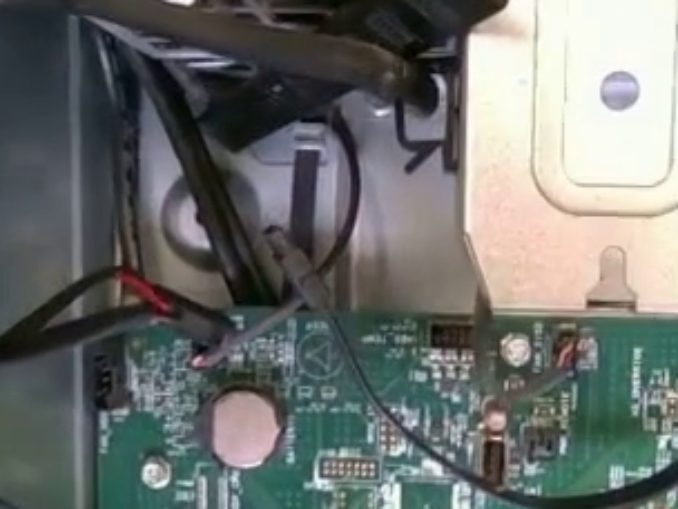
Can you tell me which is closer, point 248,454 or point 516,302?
point 516,302

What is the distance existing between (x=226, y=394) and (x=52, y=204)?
65mm

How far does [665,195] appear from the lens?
14.2 cm

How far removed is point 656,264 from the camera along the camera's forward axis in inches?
5.59

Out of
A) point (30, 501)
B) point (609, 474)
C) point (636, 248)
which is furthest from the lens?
point (609, 474)

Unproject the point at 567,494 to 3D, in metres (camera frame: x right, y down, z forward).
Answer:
(0.060, 0.063, 0.225)

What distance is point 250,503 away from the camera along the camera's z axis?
0.770ft

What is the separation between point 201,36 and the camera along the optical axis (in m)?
0.144

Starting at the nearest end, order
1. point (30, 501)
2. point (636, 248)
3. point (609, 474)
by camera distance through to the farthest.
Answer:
point (636, 248) < point (30, 501) < point (609, 474)

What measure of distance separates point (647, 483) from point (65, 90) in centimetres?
17.7

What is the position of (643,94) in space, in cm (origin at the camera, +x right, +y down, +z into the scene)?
(4.9, -2.6, 14.2)

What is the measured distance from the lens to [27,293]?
205mm

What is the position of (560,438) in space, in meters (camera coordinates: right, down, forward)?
(0.058, 0.048, 0.225)

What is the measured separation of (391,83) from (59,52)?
111mm

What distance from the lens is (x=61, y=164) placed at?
0.735 ft

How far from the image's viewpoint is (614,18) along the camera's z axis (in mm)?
142

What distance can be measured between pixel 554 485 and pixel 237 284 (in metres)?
0.100

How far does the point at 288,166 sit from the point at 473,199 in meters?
0.112

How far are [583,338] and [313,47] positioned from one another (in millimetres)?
118

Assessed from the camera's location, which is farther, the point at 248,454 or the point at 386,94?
the point at 248,454

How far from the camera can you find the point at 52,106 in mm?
219

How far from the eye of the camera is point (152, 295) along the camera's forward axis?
199 millimetres
